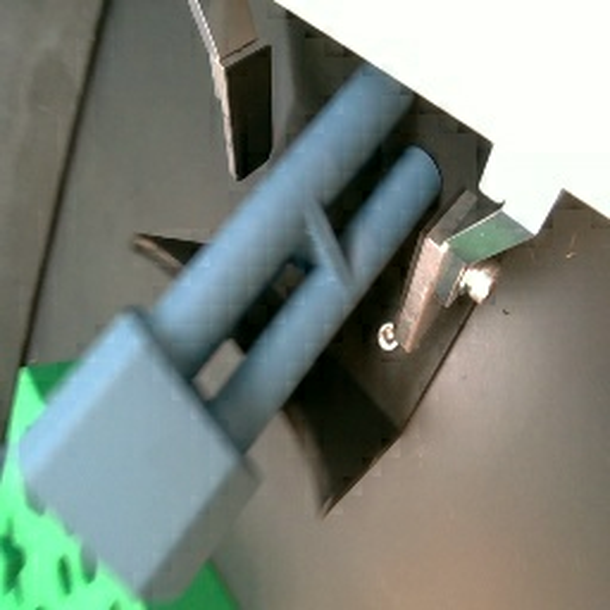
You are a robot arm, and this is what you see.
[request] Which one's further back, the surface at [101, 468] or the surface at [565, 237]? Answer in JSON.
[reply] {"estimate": "surface at [565, 237]"}
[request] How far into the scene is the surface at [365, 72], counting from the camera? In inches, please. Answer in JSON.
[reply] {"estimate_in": 5.2}
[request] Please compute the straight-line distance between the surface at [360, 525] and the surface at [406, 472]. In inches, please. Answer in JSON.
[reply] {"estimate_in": 1.3}
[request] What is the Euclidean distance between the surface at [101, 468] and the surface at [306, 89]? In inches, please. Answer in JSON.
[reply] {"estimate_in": 6.4}
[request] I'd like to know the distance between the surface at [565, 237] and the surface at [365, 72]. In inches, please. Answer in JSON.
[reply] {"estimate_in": 3.6}
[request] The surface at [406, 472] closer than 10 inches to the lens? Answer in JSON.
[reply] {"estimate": true}
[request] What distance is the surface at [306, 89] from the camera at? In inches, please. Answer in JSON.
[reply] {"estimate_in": 7.7}
